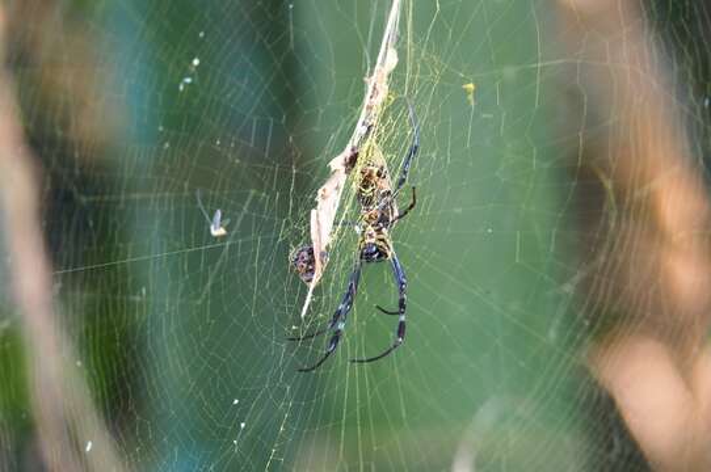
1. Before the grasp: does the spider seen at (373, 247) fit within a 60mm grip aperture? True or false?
True
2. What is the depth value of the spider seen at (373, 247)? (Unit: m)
0.375m
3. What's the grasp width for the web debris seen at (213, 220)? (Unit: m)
0.005m
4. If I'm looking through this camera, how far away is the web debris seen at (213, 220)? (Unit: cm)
35.5cm
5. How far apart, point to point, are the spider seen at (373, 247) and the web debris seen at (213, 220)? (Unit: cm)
5.8cm
